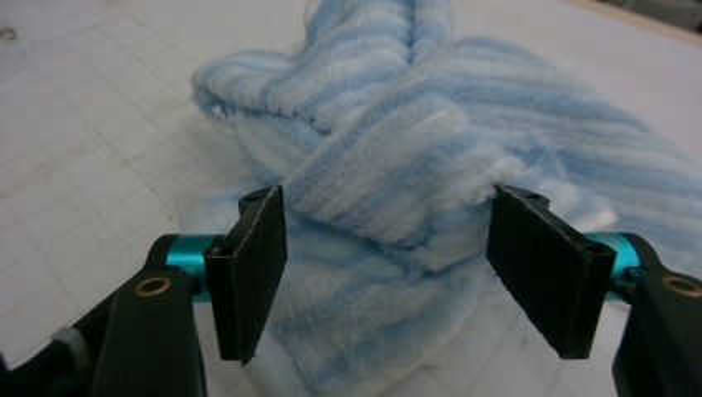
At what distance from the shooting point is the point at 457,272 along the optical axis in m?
0.119

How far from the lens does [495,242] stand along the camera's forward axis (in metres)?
0.095

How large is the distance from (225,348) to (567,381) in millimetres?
116

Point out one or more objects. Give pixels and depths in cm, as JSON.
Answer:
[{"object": "towel", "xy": [398, 124], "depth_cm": 11.3}]

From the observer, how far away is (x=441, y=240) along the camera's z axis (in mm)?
112

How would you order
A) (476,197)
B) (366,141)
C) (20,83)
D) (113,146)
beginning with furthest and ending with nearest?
(20,83) → (113,146) → (366,141) → (476,197)

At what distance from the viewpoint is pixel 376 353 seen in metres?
0.104

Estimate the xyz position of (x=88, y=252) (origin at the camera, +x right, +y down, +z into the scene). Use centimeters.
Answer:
(-10.5, 2.2, 14.3)

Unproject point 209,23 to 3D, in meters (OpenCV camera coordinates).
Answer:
(-0.101, -0.124, 0.255)

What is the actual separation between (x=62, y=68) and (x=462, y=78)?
0.801 ft

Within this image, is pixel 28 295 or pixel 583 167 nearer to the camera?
pixel 583 167

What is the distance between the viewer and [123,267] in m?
0.139

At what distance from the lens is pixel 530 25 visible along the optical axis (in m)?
0.268

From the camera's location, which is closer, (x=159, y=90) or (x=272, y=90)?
(x=272, y=90)

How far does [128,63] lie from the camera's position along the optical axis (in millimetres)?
223

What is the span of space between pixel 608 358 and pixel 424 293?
2.96 inches

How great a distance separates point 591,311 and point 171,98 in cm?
21.5

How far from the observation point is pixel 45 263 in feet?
0.458
